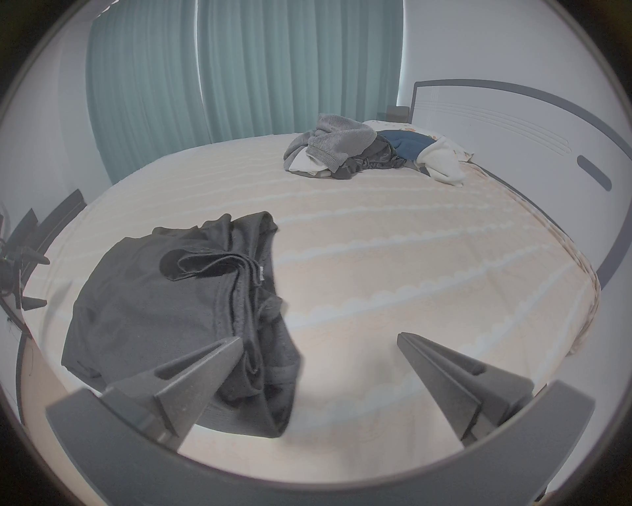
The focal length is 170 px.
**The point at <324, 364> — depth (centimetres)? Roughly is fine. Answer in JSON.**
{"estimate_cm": 11}

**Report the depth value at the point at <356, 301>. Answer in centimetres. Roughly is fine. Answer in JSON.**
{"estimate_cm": 15}

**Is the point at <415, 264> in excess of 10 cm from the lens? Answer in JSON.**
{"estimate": true}

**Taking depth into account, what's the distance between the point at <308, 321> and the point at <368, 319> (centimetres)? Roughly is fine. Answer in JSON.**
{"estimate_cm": 5}

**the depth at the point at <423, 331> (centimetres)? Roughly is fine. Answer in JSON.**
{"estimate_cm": 12}

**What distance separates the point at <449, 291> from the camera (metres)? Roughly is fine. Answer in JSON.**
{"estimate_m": 0.15}

